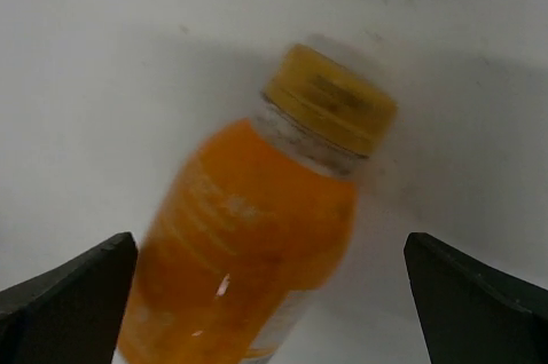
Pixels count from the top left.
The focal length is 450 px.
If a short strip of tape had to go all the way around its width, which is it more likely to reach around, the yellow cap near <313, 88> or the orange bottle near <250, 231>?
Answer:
the yellow cap
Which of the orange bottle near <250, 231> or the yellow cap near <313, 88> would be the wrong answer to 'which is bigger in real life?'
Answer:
the yellow cap
